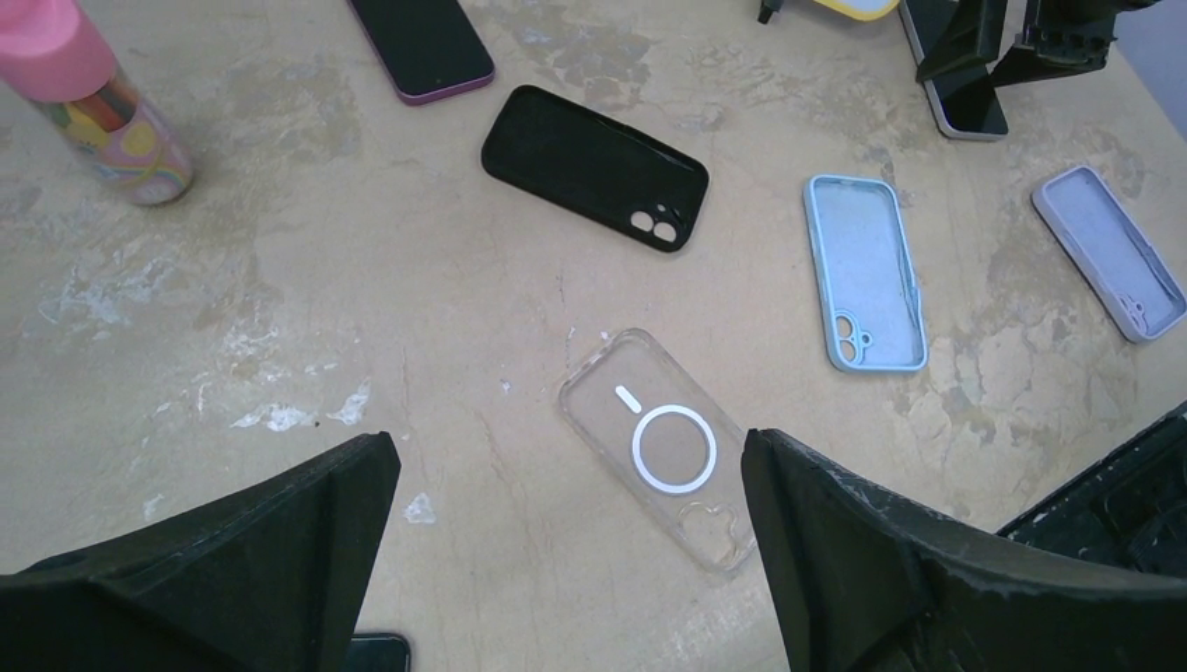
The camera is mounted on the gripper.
**Question:** Distance of the light blue case seen at (875,342) from the lens?
**Answer:** ~427 mm.

**Question:** How long is the phone case seen at (562,153), measured along its longest visible side?
**Answer:** ~152 mm.

**Question:** Kindly provide the distance between the light blue case seen at (875,342) and the phone case seen at (562,153).
**Answer:** ~257 mm.

